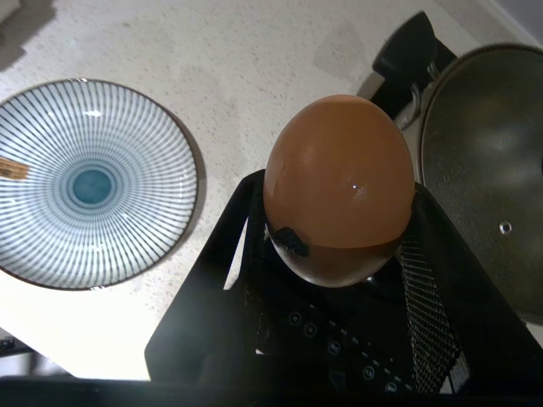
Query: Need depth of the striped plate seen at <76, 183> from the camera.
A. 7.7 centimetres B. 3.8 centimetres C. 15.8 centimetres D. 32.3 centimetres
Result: D. 32.3 centimetres
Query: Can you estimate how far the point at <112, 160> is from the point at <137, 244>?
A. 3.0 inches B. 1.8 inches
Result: A. 3.0 inches
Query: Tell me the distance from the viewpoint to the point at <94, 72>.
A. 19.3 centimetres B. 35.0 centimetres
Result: B. 35.0 centimetres
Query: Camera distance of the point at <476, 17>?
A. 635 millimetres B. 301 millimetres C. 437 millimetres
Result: C. 437 millimetres
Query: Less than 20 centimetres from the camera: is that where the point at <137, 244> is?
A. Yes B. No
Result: B. No
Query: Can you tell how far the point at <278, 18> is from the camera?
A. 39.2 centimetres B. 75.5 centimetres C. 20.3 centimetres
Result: A. 39.2 centimetres
